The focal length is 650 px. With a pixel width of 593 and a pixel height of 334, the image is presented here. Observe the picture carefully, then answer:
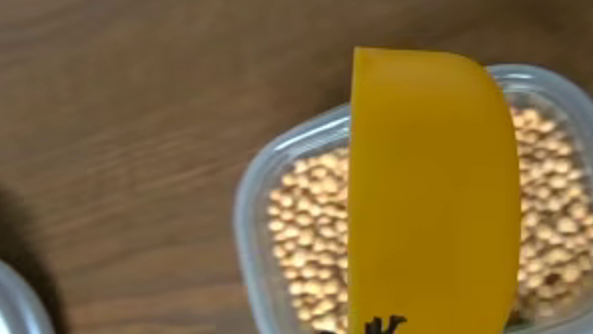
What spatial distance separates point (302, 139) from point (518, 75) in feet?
0.308

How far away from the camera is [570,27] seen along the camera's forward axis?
1.044 feet

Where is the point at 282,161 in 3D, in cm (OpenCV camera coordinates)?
(-0.6, -0.3, 28.9)

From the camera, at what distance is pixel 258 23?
0.370 m

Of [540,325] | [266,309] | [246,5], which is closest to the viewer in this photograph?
[540,325]

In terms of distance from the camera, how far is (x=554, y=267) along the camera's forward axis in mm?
264

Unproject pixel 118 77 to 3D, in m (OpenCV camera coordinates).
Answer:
(-0.105, -0.054, 0.395)

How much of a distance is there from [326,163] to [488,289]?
183 mm

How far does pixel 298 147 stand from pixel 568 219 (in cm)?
11.8

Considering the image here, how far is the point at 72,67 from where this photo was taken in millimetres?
405

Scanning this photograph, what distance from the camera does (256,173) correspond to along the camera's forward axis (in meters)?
0.285

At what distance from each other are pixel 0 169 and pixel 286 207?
0.216m

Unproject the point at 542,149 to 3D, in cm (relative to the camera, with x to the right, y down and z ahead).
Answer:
(10.6, -0.8, 27.2)

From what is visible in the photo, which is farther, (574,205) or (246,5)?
(246,5)

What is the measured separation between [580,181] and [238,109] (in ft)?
0.615

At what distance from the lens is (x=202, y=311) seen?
364 mm

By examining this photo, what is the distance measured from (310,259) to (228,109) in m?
0.117

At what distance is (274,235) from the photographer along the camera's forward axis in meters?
0.292

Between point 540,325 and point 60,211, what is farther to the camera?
point 60,211

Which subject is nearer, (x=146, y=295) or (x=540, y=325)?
(x=540, y=325)

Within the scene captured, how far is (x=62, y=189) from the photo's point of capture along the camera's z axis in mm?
399

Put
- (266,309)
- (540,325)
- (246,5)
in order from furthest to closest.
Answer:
(246,5), (266,309), (540,325)

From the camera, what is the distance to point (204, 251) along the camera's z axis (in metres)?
0.367
